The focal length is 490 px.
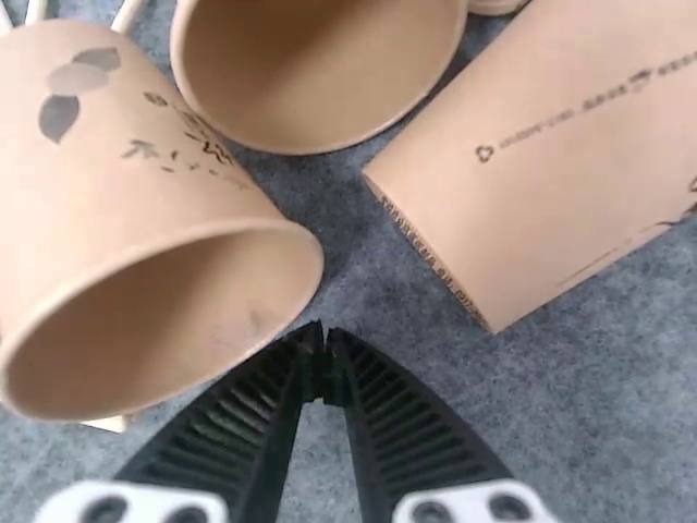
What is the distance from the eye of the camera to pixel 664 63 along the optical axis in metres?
0.09

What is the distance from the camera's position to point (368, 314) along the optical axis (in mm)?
151

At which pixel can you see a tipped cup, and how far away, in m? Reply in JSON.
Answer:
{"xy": [143, 284], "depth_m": 0.152}

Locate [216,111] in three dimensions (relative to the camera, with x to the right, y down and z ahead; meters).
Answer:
(-0.039, -0.041, 0.133)

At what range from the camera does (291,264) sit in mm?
140

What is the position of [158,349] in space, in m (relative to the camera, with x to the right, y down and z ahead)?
(-0.058, 0.025, 0.142)

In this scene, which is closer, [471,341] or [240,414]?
[240,414]

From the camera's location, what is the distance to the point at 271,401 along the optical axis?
0.10 meters

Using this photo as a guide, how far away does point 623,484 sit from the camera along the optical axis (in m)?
0.13

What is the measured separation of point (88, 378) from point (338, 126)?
10.2 centimetres

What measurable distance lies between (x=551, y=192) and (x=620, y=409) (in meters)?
0.08

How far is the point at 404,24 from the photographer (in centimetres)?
15.0

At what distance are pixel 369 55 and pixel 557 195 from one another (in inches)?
3.50

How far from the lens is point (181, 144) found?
10.8cm

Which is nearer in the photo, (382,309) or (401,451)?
(401,451)

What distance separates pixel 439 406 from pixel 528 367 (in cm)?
5.5

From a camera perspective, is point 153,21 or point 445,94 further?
point 153,21

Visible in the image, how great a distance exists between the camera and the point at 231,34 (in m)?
0.13
